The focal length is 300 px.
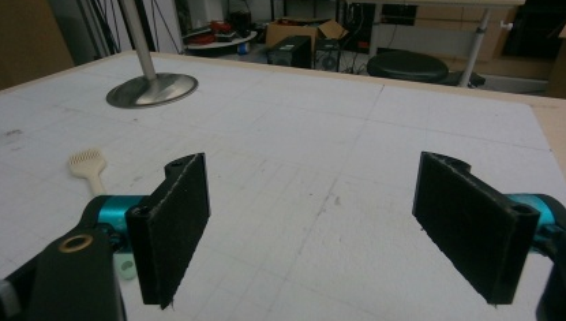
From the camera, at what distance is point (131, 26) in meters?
0.44

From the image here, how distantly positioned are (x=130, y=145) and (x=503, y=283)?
370 millimetres

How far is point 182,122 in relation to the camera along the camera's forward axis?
395mm

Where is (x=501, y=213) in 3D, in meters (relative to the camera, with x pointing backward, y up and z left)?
(-0.066, -0.012, -0.049)

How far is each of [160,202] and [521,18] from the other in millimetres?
2646

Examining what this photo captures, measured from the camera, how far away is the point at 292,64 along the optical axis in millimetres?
1820

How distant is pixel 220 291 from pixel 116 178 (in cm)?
17.9

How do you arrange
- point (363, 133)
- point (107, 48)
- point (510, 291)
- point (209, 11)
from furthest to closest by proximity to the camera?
point (209, 11) > point (107, 48) > point (363, 133) > point (510, 291)

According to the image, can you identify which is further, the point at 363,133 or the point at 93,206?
the point at 363,133

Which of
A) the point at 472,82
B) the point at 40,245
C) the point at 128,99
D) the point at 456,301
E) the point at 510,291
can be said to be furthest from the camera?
the point at 472,82

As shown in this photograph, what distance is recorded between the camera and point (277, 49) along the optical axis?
1.80m

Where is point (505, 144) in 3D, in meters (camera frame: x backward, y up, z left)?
(-0.324, 0.018, -0.243)

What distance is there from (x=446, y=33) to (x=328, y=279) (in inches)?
76.10

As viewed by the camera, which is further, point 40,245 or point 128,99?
point 128,99

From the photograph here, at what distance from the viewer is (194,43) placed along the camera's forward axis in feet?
9.03

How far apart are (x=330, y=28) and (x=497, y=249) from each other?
274.8cm

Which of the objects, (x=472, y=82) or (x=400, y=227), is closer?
(x=400, y=227)

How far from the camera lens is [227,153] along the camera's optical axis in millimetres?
329

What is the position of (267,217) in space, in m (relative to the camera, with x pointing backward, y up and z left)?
(-0.247, -0.048, 0.013)

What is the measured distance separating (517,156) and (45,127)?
57.4cm

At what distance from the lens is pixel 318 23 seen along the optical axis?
279.8cm

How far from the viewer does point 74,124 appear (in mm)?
402

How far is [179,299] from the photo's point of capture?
191 millimetres
